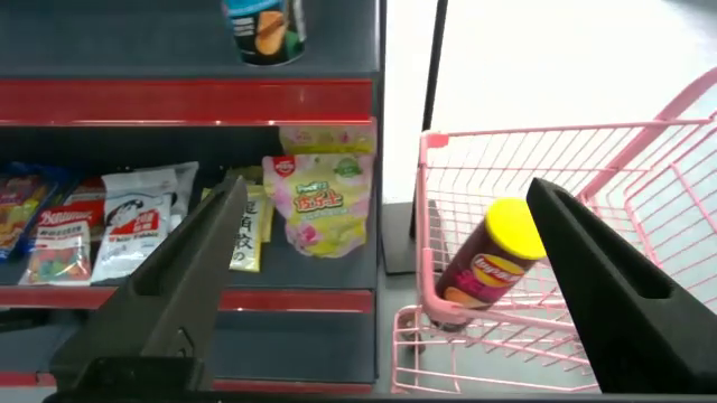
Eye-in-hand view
Judging sizes from this photo as if everything were the same distance away, would you overestimate or underestimate the size of the yellow lid relative to the yellow packet at (317, 185)?
A: overestimate
B: underestimate
A

To slide the yellow lid toward the centre of the photo, which side of it should you push on, right or left?
A: right
B: left
A

If a cursor moved straight across the picture from left to right, would it pass the yellow packet at (317, 185) before the yellow lid?
A: yes
B: no
A

Does `assert z(the yellow packet at (317, 185)) <= z(the yellow lid)` pass, with z the distance along the camera's optical axis?
A: no
B: yes
A

